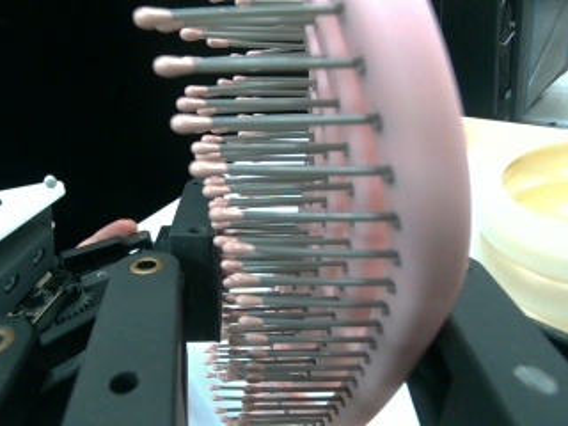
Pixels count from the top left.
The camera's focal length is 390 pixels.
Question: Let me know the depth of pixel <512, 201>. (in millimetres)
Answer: Around 215 millimetres.

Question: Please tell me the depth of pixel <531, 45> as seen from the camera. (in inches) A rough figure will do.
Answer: Around 55 inches.

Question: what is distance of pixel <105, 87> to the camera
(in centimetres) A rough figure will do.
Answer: Around 96 centimetres.

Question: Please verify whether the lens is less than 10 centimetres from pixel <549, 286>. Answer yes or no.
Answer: No.

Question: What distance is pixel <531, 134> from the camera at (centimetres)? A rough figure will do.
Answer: Around 45 centimetres.

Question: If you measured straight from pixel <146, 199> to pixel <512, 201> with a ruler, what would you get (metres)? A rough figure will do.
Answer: Around 1.07 metres.

